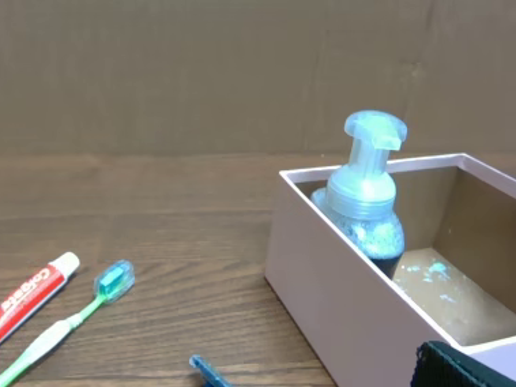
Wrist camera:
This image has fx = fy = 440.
Which of the two, the green toothbrush at <113, 281> or the small bottle at <356, 198>, is closer to the fingers of the gripper?
Answer:
the small bottle
